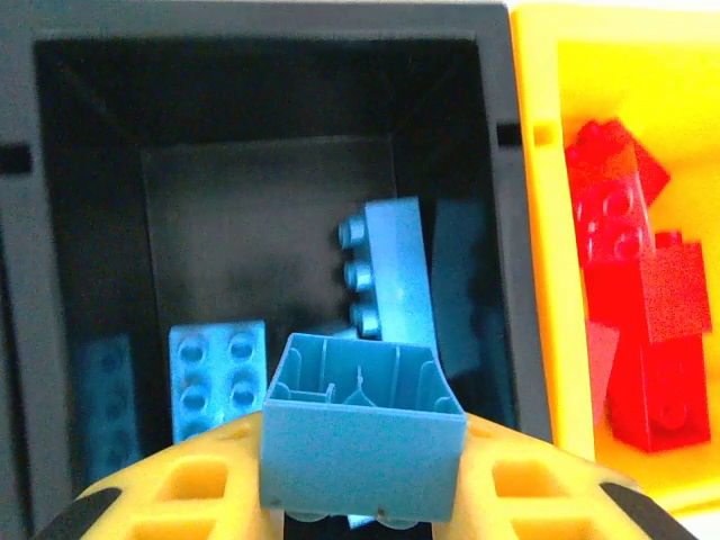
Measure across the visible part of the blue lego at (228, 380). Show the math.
Actual size ≈ 3.1 cm
Edges: (171, 384), (266, 379)
Size in pixels = √((266 - 171)² + (384 - 379)²) = 95 px
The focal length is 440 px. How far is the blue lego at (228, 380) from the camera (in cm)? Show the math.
Depth = focal length × actual size / size in pixels = 440 × 3.1 / 95 = 14.4 cm
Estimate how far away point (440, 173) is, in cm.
13.9
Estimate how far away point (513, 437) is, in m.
0.077
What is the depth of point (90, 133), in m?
0.115
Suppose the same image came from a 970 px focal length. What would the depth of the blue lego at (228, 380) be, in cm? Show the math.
Depth = focal length × actual size / size in pixels = 970 × 3.1 / 95 = 31.7 cm
